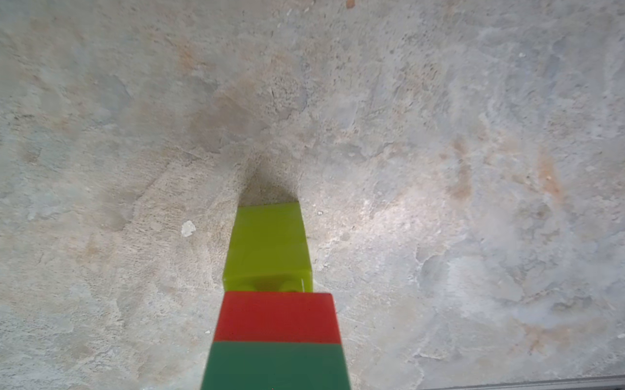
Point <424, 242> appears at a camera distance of 17.4 cm.
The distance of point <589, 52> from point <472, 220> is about 7.6 cm.
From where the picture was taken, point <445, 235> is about 17.4 cm away.
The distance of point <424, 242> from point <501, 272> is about 5.0 cm.
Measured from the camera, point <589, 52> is 14.9 cm away.
